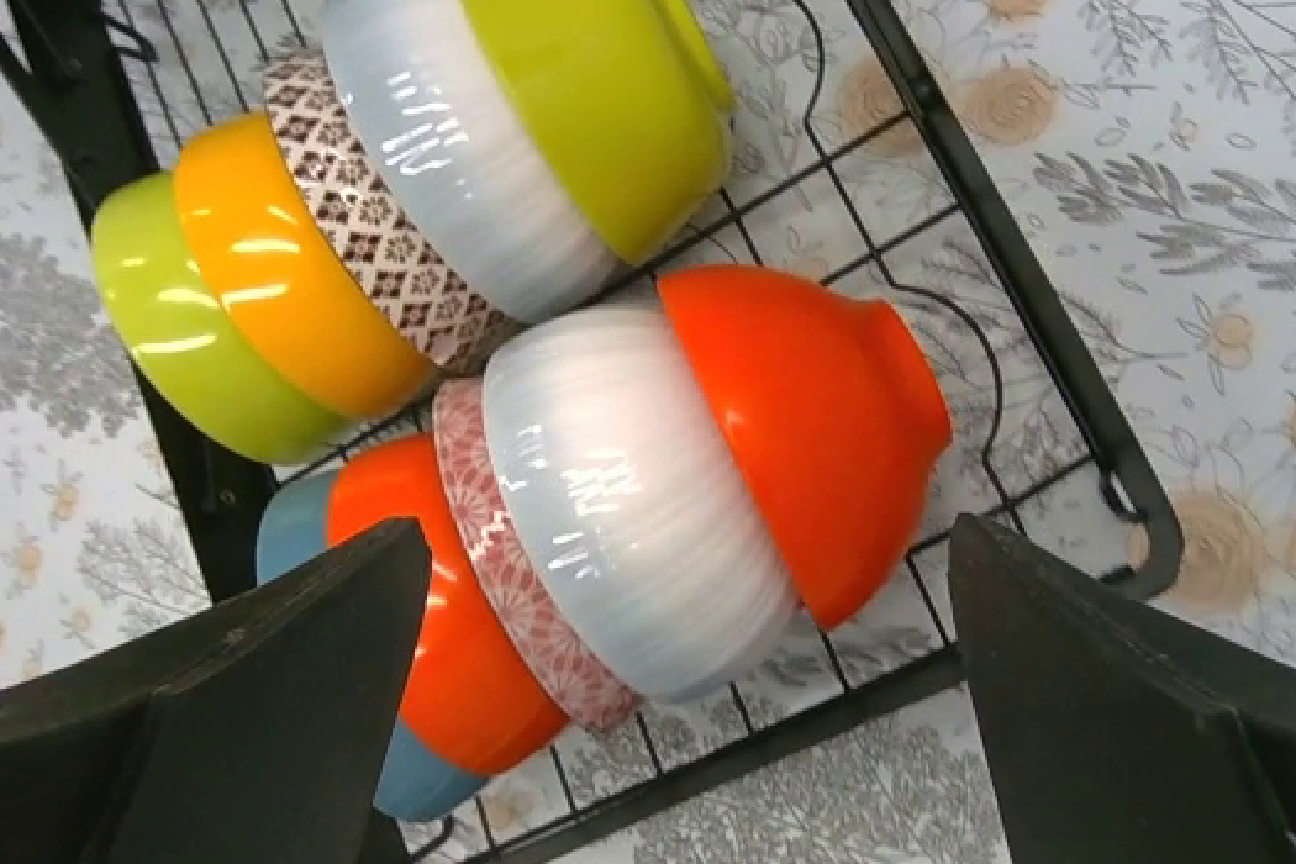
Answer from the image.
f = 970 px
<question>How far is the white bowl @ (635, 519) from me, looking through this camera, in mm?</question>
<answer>232 millimetres</answer>
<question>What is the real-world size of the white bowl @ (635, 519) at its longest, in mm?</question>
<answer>105 millimetres</answer>
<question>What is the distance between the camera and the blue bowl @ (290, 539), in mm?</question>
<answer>275 millimetres</answer>
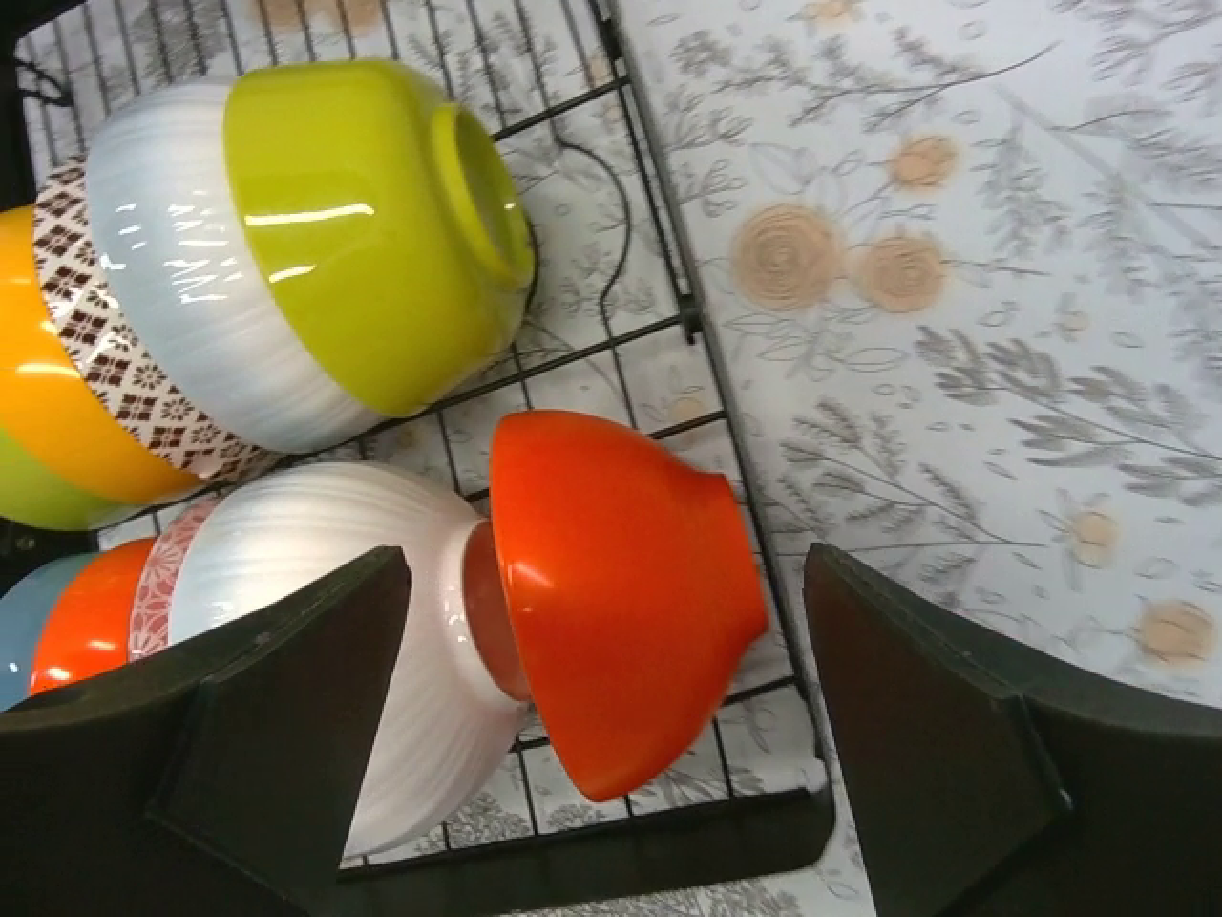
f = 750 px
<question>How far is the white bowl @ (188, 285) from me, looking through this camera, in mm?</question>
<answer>193 millimetres</answer>
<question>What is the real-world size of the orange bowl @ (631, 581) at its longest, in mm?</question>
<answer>89 millimetres</answer>
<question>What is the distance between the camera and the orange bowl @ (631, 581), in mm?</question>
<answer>169 millimetres</answer>
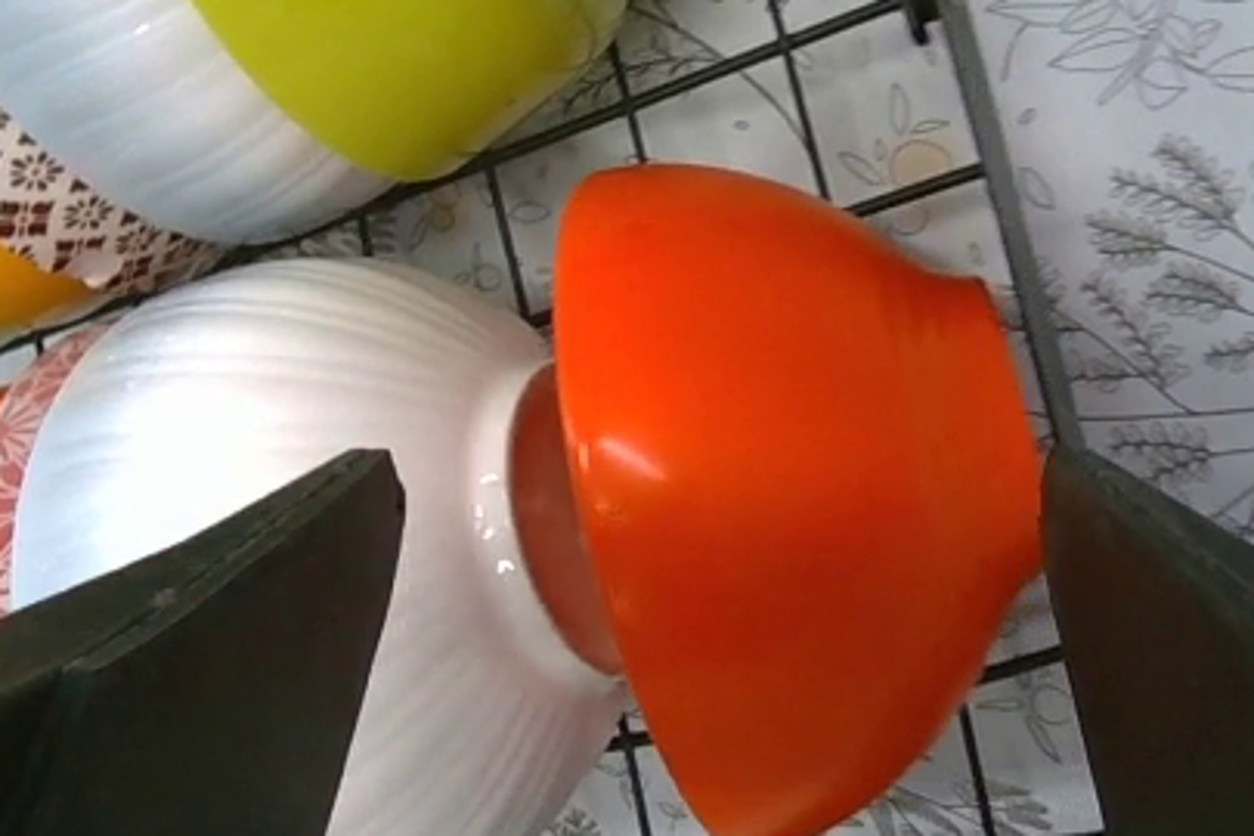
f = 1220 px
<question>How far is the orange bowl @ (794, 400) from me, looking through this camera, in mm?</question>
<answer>154 millimetres</answer>
